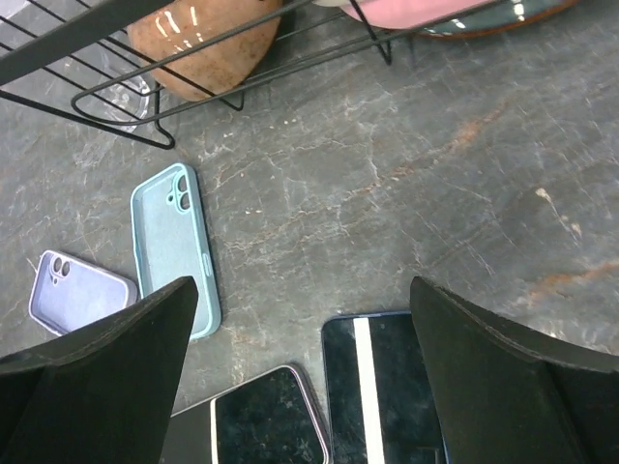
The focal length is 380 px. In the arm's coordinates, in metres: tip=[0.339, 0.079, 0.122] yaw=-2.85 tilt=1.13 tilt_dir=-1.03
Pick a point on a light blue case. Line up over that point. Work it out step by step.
Light blue case: at (170, 244)
Spot straight below the gripper: (383, 295)
Error right in the picture ≈ -0.187 m
Error up in the picture ≈ 0.050 m
Picture right, in the arm's axes = (cos(yaw), sin(yaw)) = (cos(-2.85), sin(-2.85)) = (-0.958, -0.287)
Picture up, in the arm's axes = (-sin(yaw), cos(yaw)) = (0.287, -0.958)
Move = error right × picture right + error up × picture up = -0.187 × (-0.958, -0.287) + 0.050 × (0.287, -0.958) = (0.193, 0.006) m
New position = tip + move = (0.339, 0.079) + (0.193, 0.006) = (0.532, 0.085) m
Length of the move = √(0.193² + 0.006²) = 0.193 m
Lined up before moving (within 0.02 m)? 0.193 ≥ 0.02, so no
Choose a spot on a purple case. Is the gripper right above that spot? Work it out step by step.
Purple case: at (75, 292)
Spot straight below the gripper: (383, 295)
Error right in the picture ≈ -0.325 m
Error up in the picture ≈ 0.012 m
Picture right, in the arm's axes = (cos(yaw), sin(yaw)) = (cos(-2.85), sin(-2.85)) = (-0.958, -0.287)
Picture up, in the arm's axes = (-sin(yaw), cos(yaw)) = (0.287, -0.958)
Move = error right × picture right + error up × picture up = -0.325 × (-0.958, -0.287) + 0.012 × (0.287, -0.958) = (0.315, 0.082) m
New position = tip + move = (0.339, 0.079) + (0.315, 0.082) = (0.654, 0.161) m
Length of the move = √(0.315² + 0.082²) = 0.325 m
Lined up (within 0.02 m)? 0.325 ≥ 0.02, so no
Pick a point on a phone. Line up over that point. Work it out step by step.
Phone: at (263, 420)
Spot straight below the gripper: (383, 295)
Error right in the picture ≈ -0.088 m
Error up in the picture ≈ -0.084 m
Picture right, in the arm's axes = (cos(yaw), sin(yaw)) = (cos(-2.85), sin(-2.85)) = (-0.958, -0.287)
Picture up, in the arm's axes = (-sin(yaw), cos(yaw)) = (0.287, -0.958)
Move = error right × picture right + error up × picture up = -0.088 × (-0.958, -0.287) + (-0.084) × (0.287, -0.958) = (0.060, 0.106) m
New position = tip + move = (0.339, 0.079) + (0.060, 0.106) = (0.399, 0.185) m
Length of the move = √(0.060² + 0.106²) = 0.122 m
Lined up before moving (within 0.02 m)? 0.122 ≥ 0.02, so no
